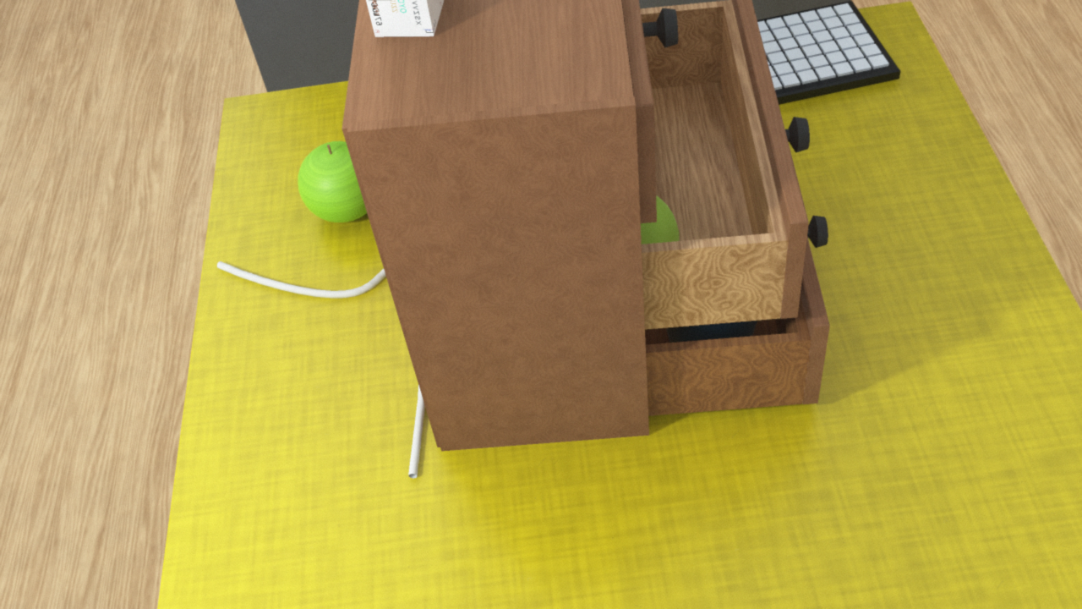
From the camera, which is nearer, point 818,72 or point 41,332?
point 818,72

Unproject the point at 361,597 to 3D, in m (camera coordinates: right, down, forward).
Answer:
(-0.134, 0.219, 0.843)

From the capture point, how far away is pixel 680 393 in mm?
893

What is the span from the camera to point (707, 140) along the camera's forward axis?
0.95m

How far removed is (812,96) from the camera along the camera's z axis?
1157mm

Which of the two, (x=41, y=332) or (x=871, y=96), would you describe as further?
(x=41, y=332)

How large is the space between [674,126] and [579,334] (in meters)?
0.25

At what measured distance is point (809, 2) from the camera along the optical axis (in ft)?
4.93

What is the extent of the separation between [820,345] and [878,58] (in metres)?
0.45

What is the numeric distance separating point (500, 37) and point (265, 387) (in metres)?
0.42

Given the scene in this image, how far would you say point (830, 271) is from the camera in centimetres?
100.6

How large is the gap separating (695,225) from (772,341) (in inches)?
4.42

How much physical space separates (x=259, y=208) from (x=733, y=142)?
0.48m

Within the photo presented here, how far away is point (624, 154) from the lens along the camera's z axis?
68.3cm

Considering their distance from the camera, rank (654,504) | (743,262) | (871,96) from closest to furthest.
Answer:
(743,262) < (654,504) < (871,96)

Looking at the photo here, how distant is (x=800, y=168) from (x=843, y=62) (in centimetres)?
15.3

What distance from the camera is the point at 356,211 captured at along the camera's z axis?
3.523 ft

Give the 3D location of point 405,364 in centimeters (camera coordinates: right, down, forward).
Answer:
(-11.8, 5.3, 98.4)

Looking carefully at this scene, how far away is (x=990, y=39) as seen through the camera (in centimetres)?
235.6

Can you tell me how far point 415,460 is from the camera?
0.91 m

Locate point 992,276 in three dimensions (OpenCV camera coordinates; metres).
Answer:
(0.395, -0.025, 0.985)

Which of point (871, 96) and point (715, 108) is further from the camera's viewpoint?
point (871, 96)

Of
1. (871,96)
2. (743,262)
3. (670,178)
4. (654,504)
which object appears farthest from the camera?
(871,96)
